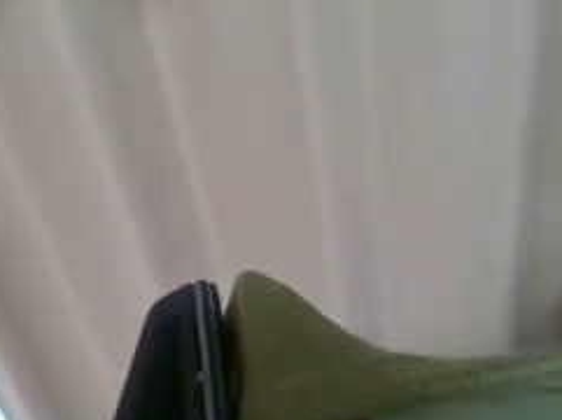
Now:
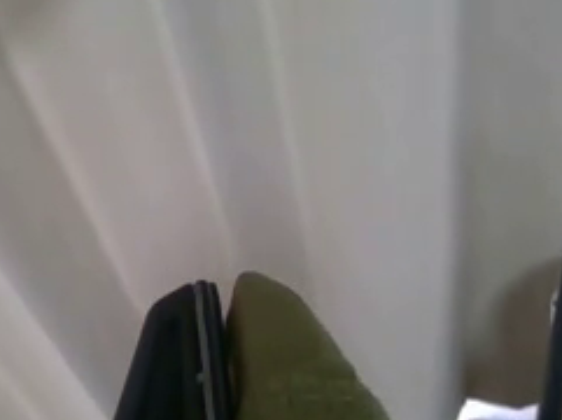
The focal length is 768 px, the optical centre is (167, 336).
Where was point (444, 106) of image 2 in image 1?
[524, 79]
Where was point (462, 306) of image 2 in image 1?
[525, 307]
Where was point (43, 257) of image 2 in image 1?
[151, 192]
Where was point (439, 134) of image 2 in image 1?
[518, 108]
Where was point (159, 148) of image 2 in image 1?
[271, 87]
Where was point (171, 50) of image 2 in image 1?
out of view
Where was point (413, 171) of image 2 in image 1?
[491, 148]
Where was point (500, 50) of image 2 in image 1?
out of view
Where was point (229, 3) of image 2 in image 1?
out of view
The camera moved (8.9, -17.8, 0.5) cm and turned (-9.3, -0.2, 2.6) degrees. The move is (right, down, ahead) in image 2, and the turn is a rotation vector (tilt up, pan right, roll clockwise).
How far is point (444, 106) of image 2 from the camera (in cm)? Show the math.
Match in image 1: (524, 79)
Lens distortion: small
With the camera's turn undone = (524, 79) rotated by (9.3, 0.2, -2.6) degrees = (538, -87)
Parallax in y = -87 − 106 = -193 px
Pixels from centre = -87 − 336 = -423 px
Depth = (focal length × move down − pixels from centre × move ahead) ÷ parallax = (768 × (-17.8) − (-423) × 0.5) ÷ (-193) = (-13670.4 − (-211.5)) ÷ (-193) = -13458.9 ÷ (-193) = 69.7 cm
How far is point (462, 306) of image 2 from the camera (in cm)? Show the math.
Match in image 1: (525, 307)
Lens distortion: small
With the camera's turn undone = (525, 307) rotated by (9.3, 0.2, -2.6) degrees = (531, 163)
Parallax in y = 163 − 306 = -143 px
Pixels from centre = 163 − 336 = -173 px
Depth = (focal length × move down − pixels from centre × move ahead) ÷ parallax = (768 × (-17.8) − (-173) × 0.5) ÷ (-143) = (-13670.4 − (-86.5)) ÷ (-143) = -13583.9 ÷ (-143) = 95.0 cm
